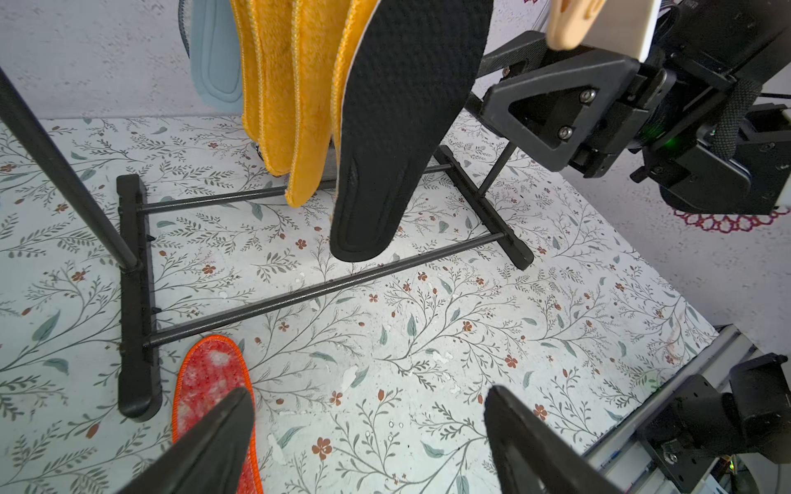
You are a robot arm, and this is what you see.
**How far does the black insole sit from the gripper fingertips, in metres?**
0.145 metres

